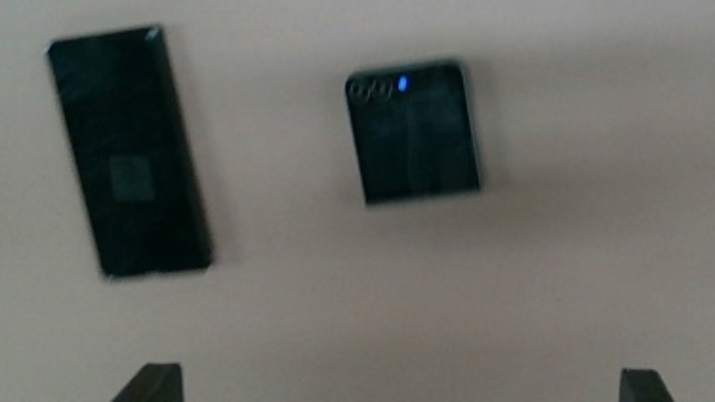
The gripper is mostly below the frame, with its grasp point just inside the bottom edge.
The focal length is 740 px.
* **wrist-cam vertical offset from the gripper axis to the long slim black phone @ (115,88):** 4.8 cm up
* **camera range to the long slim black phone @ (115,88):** 44.4 cm
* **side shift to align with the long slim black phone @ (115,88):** 19.2 cm to the left
